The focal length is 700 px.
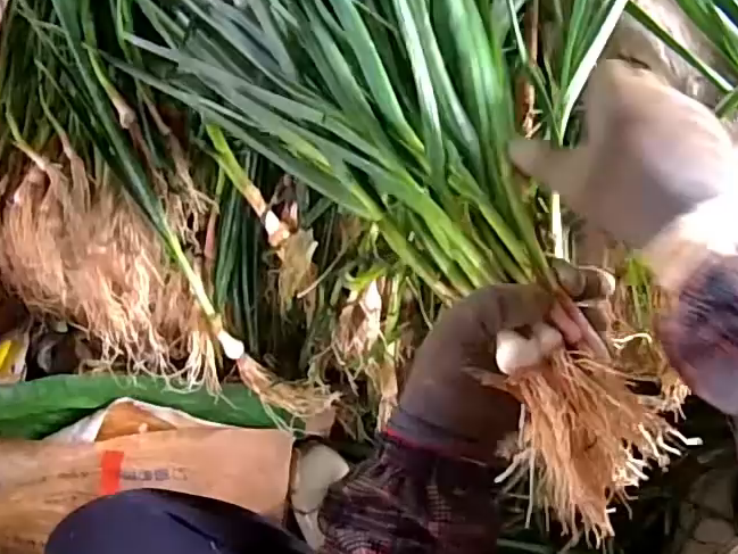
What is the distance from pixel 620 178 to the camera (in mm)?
338

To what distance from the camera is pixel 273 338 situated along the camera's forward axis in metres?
0.616

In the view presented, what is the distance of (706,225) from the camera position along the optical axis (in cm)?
30.2

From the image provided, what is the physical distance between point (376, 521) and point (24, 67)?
55.8 centimetres

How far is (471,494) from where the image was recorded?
36.0 centimetres

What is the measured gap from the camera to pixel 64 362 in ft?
2.136

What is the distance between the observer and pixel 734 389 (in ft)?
0.987

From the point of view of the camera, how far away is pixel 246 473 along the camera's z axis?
0.684 meters

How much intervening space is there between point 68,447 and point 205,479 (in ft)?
0.484

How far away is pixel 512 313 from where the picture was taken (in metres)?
0.360

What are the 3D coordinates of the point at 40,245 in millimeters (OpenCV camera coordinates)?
(-299, -28, 580)

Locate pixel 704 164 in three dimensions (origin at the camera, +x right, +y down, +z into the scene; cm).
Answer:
(17.1, -5.9, 32.7)

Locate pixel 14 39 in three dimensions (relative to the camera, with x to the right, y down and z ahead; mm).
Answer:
(-381, -239, 633)

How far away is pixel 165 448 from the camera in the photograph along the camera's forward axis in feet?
2.084
